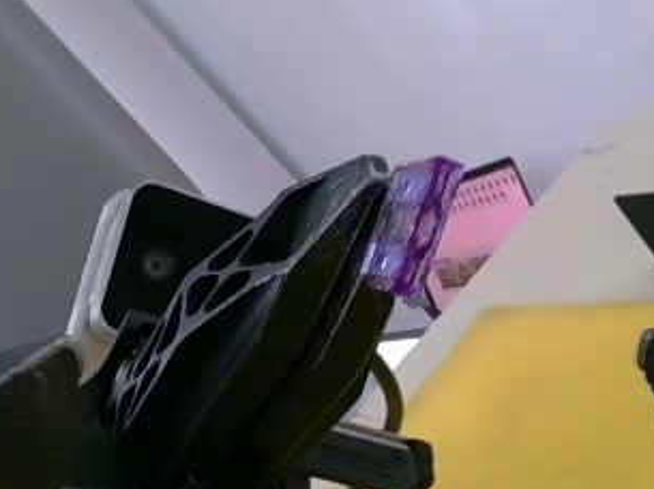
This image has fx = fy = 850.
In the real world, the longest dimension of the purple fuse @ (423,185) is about 2 centimeters.
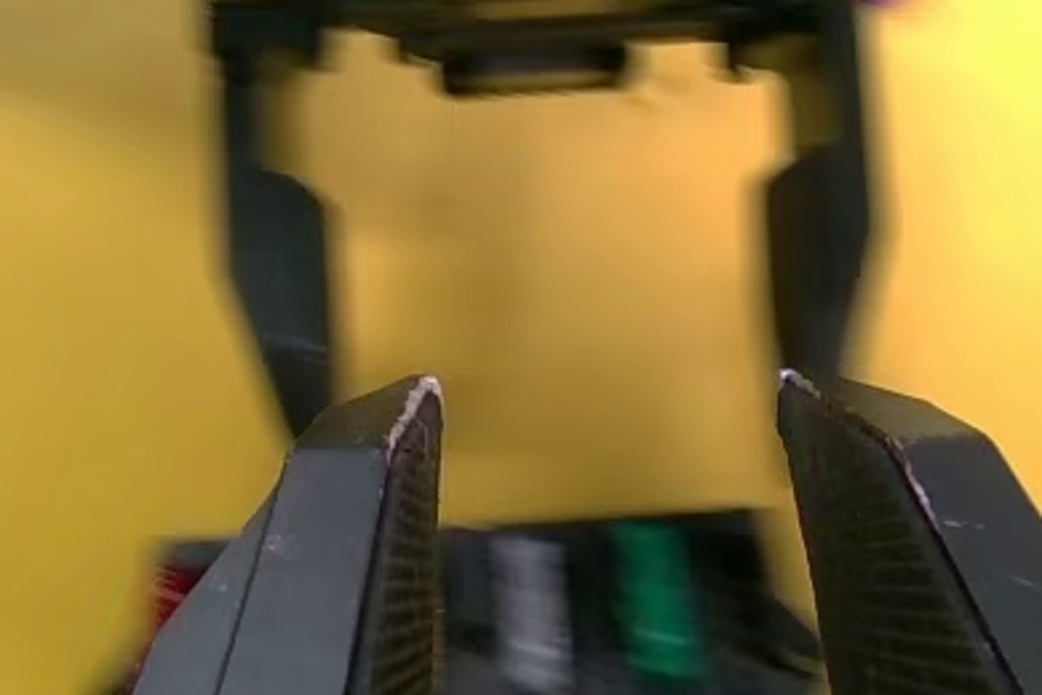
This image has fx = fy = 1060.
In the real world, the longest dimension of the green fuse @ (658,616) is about 2 centimeters.
